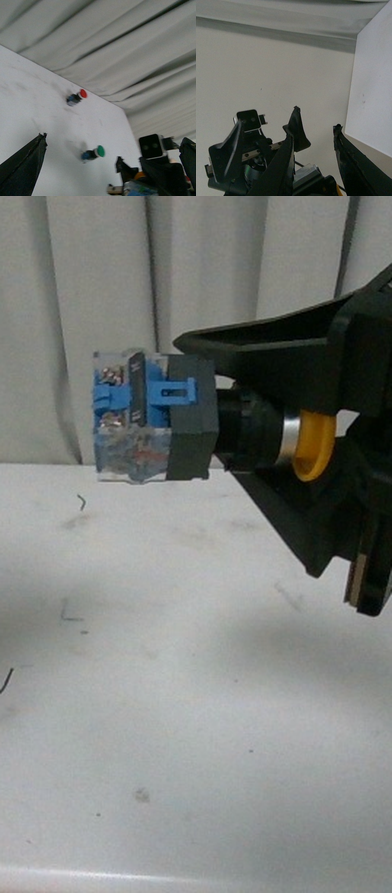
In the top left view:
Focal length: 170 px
Does the end effector have to travel left to line up with the green button located at <92, 153>?
(1) Yes
(2) No
1
Find the gripper-frame vertical offset from the pointing axis to the green button located at <92, 153>.
(1) down 33 centimetres
(2) up 33 centimetres
1
Along the approach vector, what's the offset from the TCP to the green button located at <92, 153>?
(1) 120 centimetres
(2) 59 centimetres
(3) 29 centimetres
3
